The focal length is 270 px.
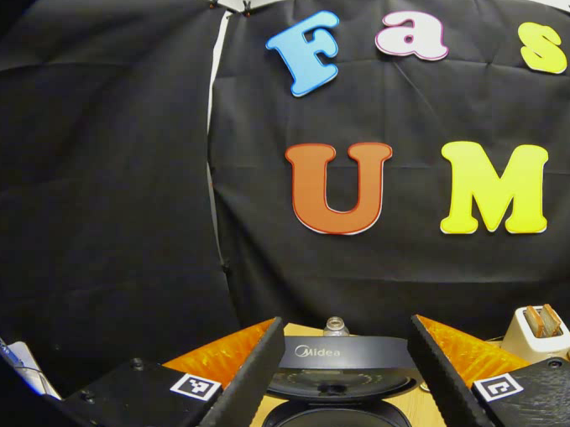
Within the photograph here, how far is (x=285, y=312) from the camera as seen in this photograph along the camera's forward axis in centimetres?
86.3

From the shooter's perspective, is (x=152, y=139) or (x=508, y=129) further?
(x=152, y=139)

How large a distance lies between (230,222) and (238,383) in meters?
0.84

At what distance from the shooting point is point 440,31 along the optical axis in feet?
1.71

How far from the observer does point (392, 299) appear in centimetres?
69.3

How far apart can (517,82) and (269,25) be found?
0.87 metres

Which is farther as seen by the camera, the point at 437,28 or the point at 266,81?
the point at 266,81

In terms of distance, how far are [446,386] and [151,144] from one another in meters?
0.87

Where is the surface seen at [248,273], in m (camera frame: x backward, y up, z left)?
(-0.894, -0.231, 0.130)

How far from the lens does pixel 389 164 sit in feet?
2.21

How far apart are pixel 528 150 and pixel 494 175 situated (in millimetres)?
145

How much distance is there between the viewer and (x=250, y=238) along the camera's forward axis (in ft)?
2.84

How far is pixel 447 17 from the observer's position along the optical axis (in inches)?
19.54

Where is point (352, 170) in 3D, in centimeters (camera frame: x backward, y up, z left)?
(-72.1, 13.7, -18.7)

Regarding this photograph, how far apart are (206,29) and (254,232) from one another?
868 millimetres

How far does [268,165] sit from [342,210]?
0.933 ft

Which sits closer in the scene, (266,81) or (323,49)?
(323,49)

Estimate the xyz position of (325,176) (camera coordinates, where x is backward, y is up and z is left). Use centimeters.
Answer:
(-75.7, 12.1, -11.4)

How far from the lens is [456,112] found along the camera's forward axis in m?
0.57

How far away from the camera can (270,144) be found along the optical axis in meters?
0.82

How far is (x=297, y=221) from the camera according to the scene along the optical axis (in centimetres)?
80.5
